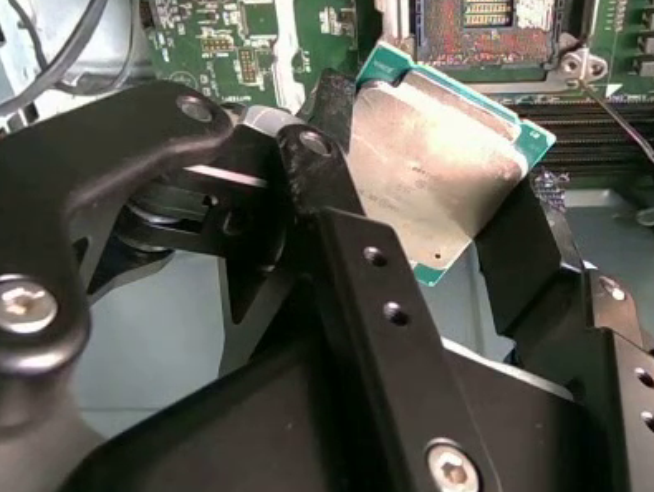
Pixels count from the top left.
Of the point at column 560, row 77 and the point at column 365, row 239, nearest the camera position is the point at column 365, row 239.
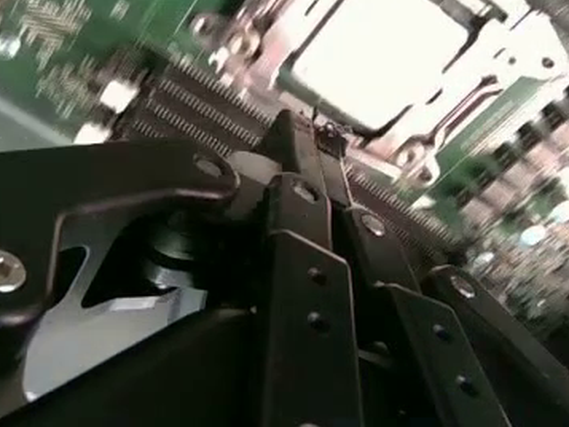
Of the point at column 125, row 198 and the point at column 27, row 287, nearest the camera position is the point at column 27, row 287.
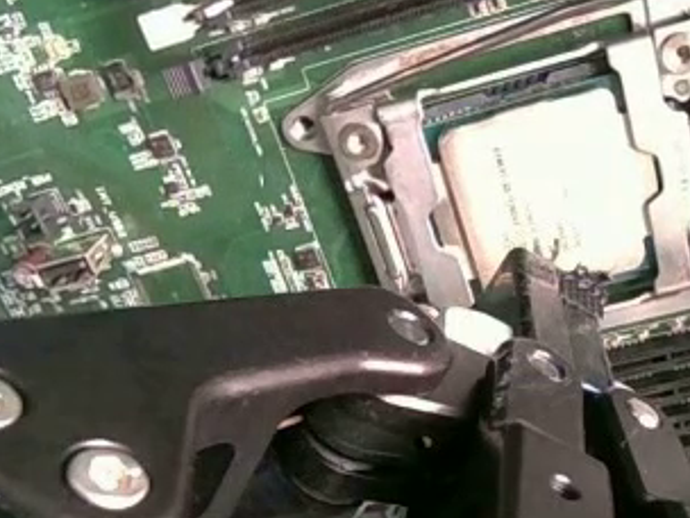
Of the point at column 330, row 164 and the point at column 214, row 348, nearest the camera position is the point at column 214, row 348.
